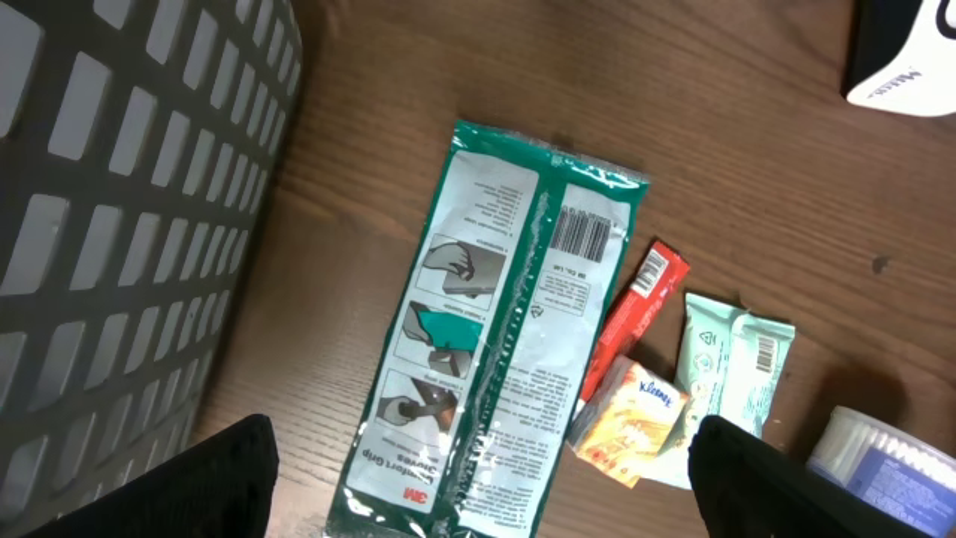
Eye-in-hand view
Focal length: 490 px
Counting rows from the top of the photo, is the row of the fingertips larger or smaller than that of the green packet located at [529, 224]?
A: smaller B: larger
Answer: B
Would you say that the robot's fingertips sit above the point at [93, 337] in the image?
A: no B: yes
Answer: A
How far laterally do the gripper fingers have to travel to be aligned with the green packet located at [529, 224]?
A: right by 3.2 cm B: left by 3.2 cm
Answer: A
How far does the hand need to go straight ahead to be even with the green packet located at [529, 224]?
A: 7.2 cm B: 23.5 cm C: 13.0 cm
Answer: B
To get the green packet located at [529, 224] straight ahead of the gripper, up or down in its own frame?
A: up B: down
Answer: B
